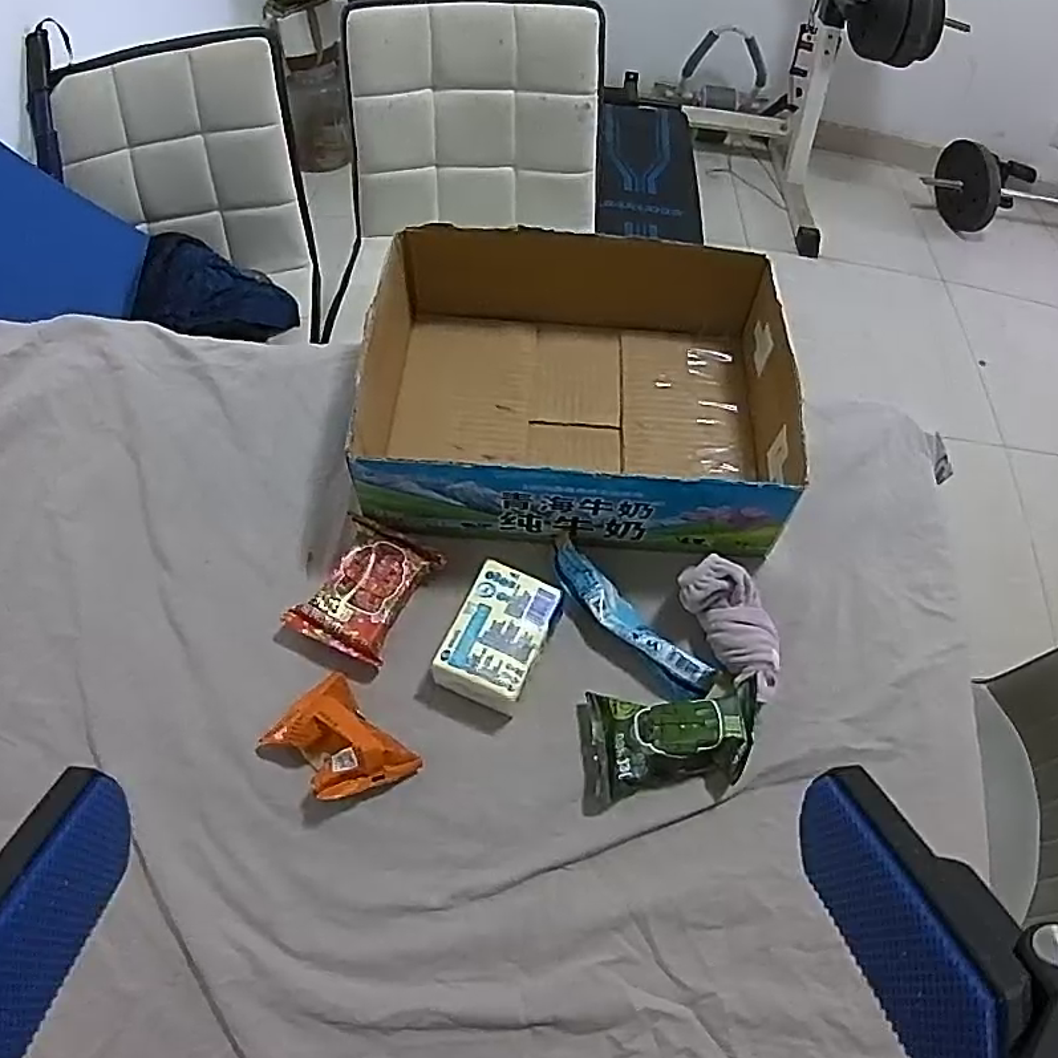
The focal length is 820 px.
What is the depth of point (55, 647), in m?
0.51
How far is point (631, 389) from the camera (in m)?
0.62
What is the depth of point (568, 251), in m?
0.60
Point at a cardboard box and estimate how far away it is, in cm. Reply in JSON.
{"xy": [607, 388], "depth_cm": 62.2}
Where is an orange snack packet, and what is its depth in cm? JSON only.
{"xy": [357, 758], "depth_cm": 44.9}
